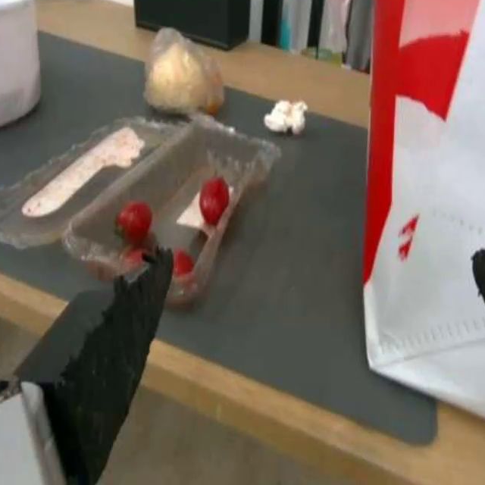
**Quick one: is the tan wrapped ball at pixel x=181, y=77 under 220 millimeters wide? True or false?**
True

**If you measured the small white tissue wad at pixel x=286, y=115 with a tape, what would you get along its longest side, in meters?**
0.054

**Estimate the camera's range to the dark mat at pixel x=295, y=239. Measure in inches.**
13.4

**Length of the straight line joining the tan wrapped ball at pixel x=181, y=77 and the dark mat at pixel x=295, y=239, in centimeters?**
23.8

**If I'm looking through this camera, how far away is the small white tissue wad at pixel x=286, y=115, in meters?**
0.488

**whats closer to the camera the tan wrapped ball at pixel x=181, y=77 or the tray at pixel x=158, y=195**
tray

